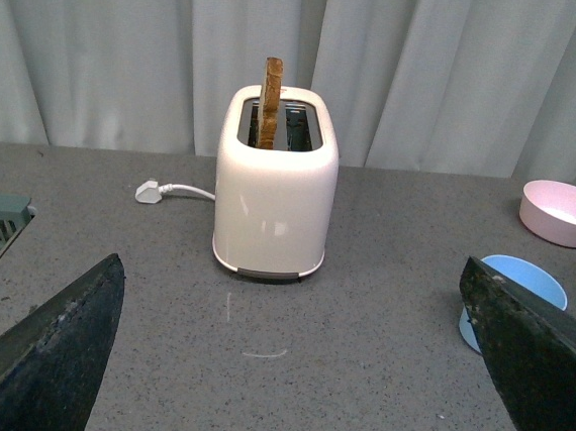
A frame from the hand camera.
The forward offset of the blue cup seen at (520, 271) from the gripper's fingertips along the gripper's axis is 23.4 cm.
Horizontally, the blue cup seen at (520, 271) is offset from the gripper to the right.
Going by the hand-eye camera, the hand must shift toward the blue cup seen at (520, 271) down.
